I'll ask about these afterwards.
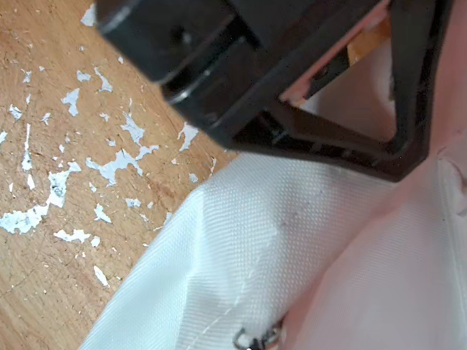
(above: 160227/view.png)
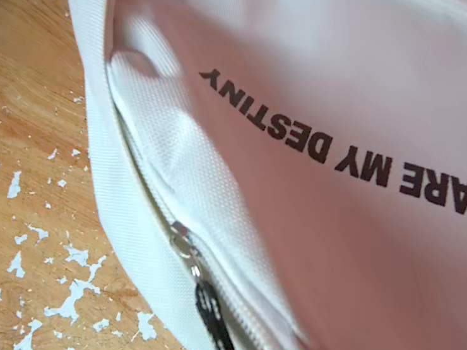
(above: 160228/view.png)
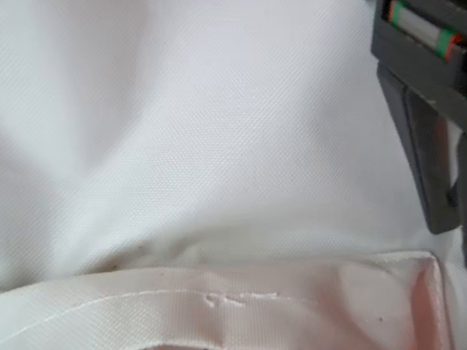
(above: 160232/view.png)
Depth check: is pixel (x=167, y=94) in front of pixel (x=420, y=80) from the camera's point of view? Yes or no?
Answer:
no
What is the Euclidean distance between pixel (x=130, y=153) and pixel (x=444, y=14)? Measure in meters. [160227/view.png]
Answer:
0.229 meters
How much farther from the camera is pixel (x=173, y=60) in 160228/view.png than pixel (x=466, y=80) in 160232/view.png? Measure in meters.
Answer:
0.049 meters
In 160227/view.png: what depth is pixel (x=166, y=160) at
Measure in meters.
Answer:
0.292 meters
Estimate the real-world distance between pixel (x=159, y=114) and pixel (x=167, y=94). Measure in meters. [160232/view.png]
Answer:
0.008 meters
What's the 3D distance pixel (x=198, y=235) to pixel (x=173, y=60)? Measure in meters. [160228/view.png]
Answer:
0.070 meters
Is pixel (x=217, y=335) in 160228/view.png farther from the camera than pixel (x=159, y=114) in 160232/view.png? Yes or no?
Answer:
no
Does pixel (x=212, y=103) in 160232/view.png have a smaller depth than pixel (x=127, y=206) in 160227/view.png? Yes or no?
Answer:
yes
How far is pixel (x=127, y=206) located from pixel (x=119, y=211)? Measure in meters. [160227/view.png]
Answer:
0.006 meters
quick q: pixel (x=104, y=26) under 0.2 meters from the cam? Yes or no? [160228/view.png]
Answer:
yes
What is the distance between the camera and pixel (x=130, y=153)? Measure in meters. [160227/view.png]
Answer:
0.292 meters
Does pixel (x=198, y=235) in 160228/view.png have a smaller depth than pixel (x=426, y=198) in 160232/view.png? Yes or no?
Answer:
yes
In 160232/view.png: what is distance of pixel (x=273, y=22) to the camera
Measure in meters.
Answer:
0.163 meters
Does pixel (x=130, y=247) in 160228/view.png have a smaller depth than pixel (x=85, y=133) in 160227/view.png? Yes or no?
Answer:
yes
